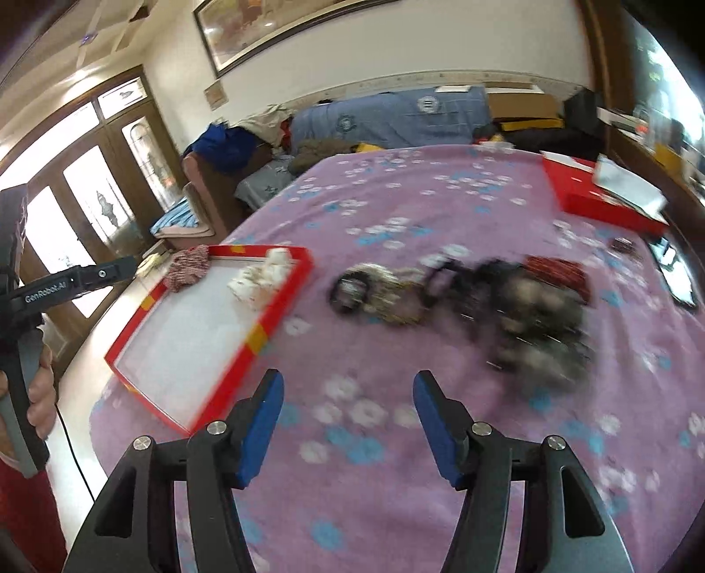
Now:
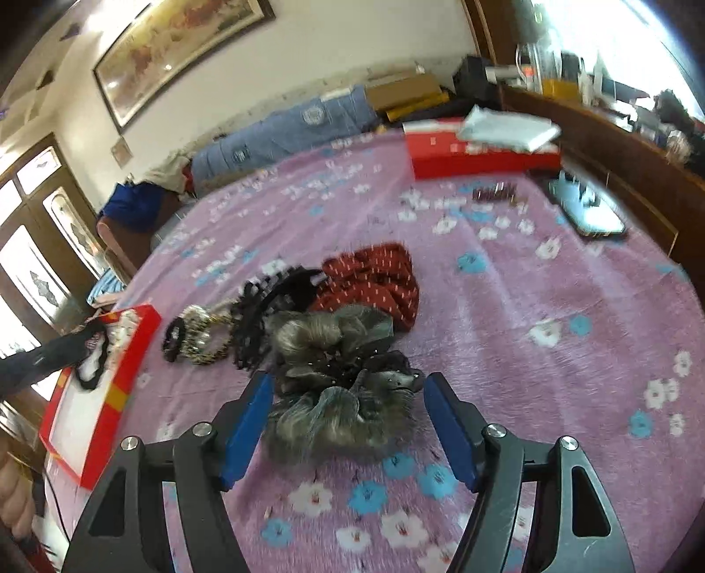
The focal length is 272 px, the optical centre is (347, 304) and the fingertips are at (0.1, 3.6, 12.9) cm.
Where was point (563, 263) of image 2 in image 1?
[661, 317]
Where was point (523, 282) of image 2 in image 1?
[639, 322]
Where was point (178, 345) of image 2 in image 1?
[363, 299]
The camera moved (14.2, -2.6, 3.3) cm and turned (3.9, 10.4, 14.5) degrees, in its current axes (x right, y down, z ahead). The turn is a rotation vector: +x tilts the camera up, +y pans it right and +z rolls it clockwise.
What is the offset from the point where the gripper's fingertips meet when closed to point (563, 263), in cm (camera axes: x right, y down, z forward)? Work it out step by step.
Match in image 1: (661, 317)
Lens distortion: too large to triangulate
Estimated depth ≈ 17.9 cm
Right of the camera ≈ 18.7 cm
Down from the camera ≈ -3.5 cm
From the fingertips = (right, down, depth) - fingertips = (18.7, -3.5, 17.9) - (0.1, 3.6, 12.9) = (18.6, -7.1, 5.0) cm
Between the fingers? no
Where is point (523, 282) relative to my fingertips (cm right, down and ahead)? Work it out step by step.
Match in image 1: (639, 322)
Lens distortion: too large to triangulate
Estimated depth ≈ 18.4 cm
Right of the camera ≈ 14.0 cm
Down from the camera ≈ -1.8 cm
From the fingertips = (right, down, depth) - fingertips = (14.0, -1.8, 18.4) - (0.1, 3.6, 12.9) = (13.9, -5.4, 5.5) cm
Between the fingers? no
